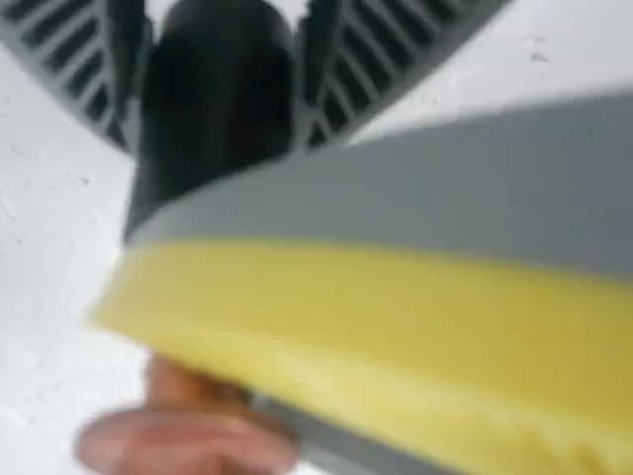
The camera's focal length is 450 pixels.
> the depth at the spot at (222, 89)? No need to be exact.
The spot at (222, 89) lies at roughly 3 in from the camera.
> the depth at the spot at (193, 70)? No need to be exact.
The spot at (193, 70) lies at roughly 3 in from the camera.
